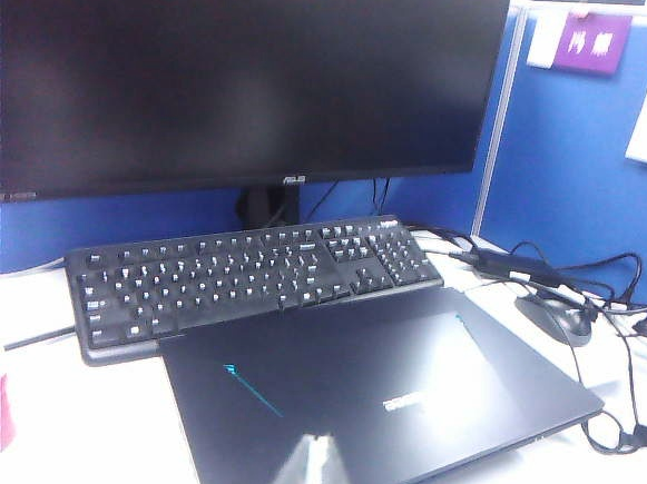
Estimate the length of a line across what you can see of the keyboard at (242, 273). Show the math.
Real span ≈ 43.9 cm
Opposite edges: (73, 310), (412, 237)
Apparent span = √((412 − 73)² + (310 − 237)²) = 347 px
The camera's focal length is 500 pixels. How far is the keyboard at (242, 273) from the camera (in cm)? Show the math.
Depth = focal length × real span / apparent span = 500 × 43.9 / 347 = 63.3 cm
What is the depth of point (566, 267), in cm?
87.2
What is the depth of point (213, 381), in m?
0.44
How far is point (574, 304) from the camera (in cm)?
63.7
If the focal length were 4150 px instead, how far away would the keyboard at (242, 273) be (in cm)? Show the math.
Depth = focal length × real span / apparent span = 4150 × 43.9 / 347 = 525.0 cm
